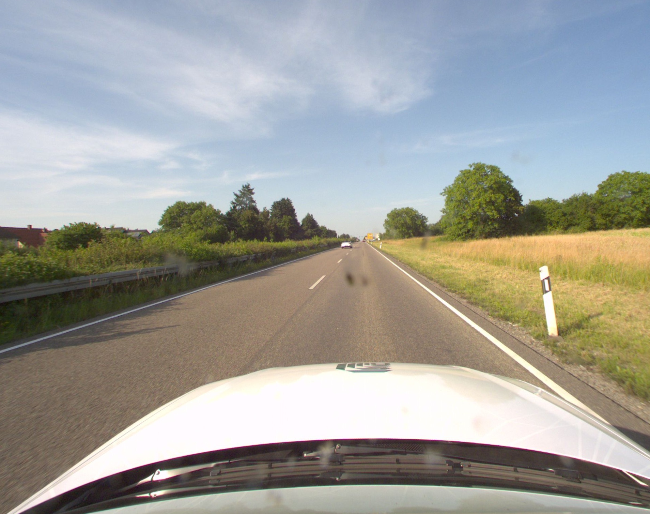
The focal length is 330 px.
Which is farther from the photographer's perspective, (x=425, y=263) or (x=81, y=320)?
(x=425, y=263)

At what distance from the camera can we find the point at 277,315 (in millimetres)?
7029

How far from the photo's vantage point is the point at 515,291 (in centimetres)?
849

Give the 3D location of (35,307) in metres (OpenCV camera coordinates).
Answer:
(-5.70, 0.96, 7.31)

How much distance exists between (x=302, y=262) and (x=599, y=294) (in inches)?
718

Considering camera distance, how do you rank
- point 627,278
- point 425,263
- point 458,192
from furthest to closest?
point 458,192 → point 425,263 → point 627,278

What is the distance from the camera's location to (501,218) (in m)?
48.1

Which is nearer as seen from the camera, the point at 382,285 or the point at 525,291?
the point at 525,291

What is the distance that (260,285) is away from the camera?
39.2 feet

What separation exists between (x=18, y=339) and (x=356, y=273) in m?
11.0

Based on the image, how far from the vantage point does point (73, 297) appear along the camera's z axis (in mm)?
8198

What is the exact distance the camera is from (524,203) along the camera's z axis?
1829 inches

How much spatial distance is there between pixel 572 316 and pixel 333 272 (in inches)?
415

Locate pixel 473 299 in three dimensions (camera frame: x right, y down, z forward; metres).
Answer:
(3.72, 1.04, 7.97)

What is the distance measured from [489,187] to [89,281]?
159ft

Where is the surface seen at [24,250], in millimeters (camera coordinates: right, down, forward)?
(-22783, -629, 27927)

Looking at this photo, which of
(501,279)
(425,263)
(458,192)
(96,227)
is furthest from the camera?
(458,192)

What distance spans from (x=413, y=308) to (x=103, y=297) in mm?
7458

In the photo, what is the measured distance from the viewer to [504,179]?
4261 centimetres

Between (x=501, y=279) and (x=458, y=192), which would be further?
(x=458, y=192)

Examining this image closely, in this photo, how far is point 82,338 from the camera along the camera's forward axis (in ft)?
19.3

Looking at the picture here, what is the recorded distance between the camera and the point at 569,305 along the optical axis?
22.9ft

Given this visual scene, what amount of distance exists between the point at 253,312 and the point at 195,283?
5.85 metres
